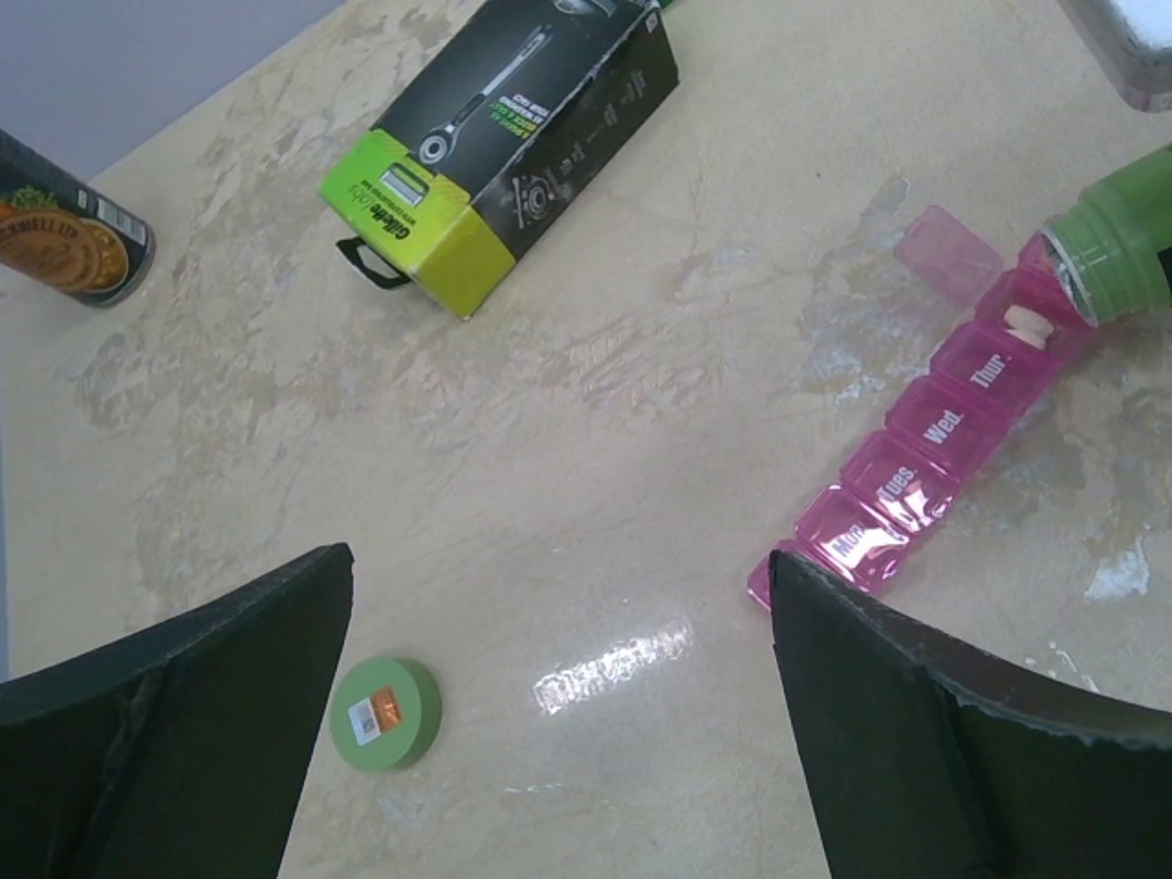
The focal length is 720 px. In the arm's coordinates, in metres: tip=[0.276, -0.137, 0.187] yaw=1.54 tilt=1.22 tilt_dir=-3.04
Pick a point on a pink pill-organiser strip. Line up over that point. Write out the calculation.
Pink pill-organiser strip: pixel (892, 493)
Where the gripper would land: (717, 637)
Error right in the picture: about 0.076 m
Error up in the picture: about 0.049 m
Picture right, in the arm's axes = (cos(yaw), sin(yaw)) = (cos(1.54), sin(1.54)) = (0.031, 1.000)
Picture up, in the arm's axes = (-sin(yaw), cos(yaw)) = (-1.000, 0.031)
Move = error right * picture right + error up * picture up = 0.076 * (0.031, 1.000) + 0.049 * (-1.000, 0.031) = (-0.047, 0.078) m
Target = tip + move = (0.276, -0.137) + (-0.047, 0.078) = (0.229, -0.059) m
Length of the move = sqrt((-0.047)^2 + 0.078^2) = 0.091 m
Lined up before moving (within 0.02 m)? 0.091 >= 0.02, so no
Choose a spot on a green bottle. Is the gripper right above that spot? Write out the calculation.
Green bottle: pixel (1108, 242)
Where the gripper would land: (717, 637)
Error right in the picture: about 0.149 m
Error up in the picture: about 0.111 m
Picture right, in the arm's axes = (cos(yaw), sin(yaw)) = (cos(1.54), sin(1.54)) = (0.031, 1.000)
Picture up, in the arm's axes = (-sin(yaw), cos(yaw)) = (-1.000, 0.031)
Move = error right * picture right + error up * picture up = 0.149 * (0.031, 1.000) + 0.111 * (-1.000, 0.031) = (-0.106, 0.152) m
Target = tip + move = (0.276, -0.137) + (-0.106, 0.152) = (0.170, 0.015) m
Length of the move = sqrt((-0.106)^2 + 0.152^2) = 0.185 m
Lined up (within 0.02 m)? 0.185 >= 0.02, so no
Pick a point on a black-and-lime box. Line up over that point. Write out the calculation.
Black-and-lime box: pixel (486, 147)
Where the gripper would land: (717, 637)
Error right in the picture: about -0.089 m
Error up in the picture: about 0.235 m
Picture right, in the arm's axes = (cos(yaw), sin(yaw)) = (cos(1.54), sin(1.54)) = (0.031, 1.000)
Picture up, in the arm's axes = (-sin(yaw), cos(yaw)) = (-1.000, 0.031)
Move = error right * picture right + error up * picture up = -0.089 * (0.031, 1.000) + 0.235 * (-1.000, 0.031) = (-0.238, -0.082) m
Target = tip + move = (0.276, -0.137) + (-0.238, -0.082) = (0.038, -0.219) m
Length of the move = sqrt((-0.238)^2 + (-0.082)^2) = 0.252 m
Lined up before moving (within 0.02 m)? 0.252 >= 0.02, so no
